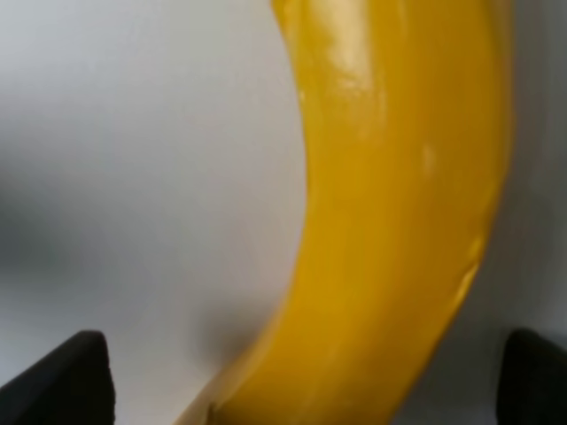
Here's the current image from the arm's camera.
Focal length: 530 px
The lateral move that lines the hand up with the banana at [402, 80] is 0.013 m to the right.
